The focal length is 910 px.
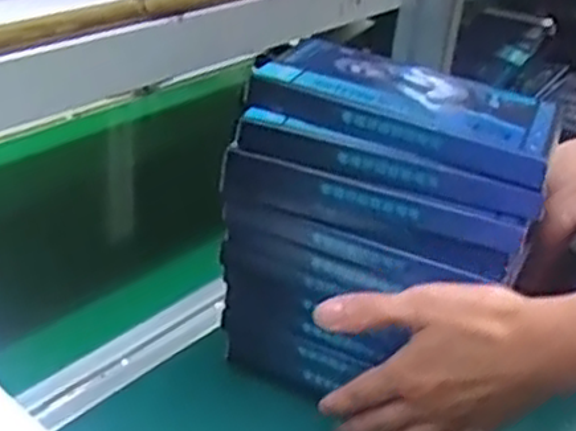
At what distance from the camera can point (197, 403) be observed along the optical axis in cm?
61.3

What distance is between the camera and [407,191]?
46.7cm

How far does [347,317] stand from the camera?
0.468m

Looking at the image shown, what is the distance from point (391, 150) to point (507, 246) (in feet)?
0.256

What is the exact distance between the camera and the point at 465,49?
98.3cm

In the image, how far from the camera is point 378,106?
474 mm

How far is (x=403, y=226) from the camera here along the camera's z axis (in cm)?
47.5

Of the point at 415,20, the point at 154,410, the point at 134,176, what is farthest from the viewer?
the point at 134,176

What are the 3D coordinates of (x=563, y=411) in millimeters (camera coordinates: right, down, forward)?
(187, 134, 609)

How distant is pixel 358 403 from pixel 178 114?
535mm

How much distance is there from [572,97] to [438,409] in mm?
655

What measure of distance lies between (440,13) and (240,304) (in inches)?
12.07

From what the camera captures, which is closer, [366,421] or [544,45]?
[366,421]

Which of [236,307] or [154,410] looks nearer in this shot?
[236,307]

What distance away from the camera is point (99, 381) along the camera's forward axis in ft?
1.898

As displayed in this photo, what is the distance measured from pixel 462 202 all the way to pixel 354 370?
137mm

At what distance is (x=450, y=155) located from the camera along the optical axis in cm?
45.6

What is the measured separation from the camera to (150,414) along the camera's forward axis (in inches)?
24.61

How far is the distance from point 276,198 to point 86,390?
182 mm

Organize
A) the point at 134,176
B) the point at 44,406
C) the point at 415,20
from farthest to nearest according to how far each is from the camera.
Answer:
the point at 134,176 > the point at 415,20 > the point at 44,406

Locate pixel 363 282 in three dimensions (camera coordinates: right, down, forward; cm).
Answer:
(4.2, 3.7, 50.5)

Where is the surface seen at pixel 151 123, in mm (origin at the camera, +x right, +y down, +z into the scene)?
(-146, -99, 982)

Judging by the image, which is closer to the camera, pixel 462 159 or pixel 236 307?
pixel 462 159
